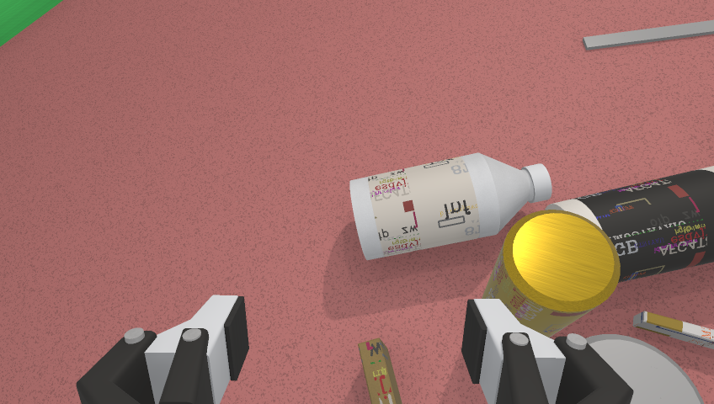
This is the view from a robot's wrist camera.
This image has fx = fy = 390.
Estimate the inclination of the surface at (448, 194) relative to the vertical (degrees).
72 degrees.
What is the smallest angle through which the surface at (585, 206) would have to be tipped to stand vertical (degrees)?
60 degrees.
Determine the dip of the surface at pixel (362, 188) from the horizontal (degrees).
19 degrees.
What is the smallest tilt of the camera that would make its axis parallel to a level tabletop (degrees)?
60 degrees.
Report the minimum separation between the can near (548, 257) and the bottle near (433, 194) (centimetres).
3.0 cm.
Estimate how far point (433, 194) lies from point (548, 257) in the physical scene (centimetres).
11.3 cm.
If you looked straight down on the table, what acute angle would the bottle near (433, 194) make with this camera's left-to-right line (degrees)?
8 degrees.
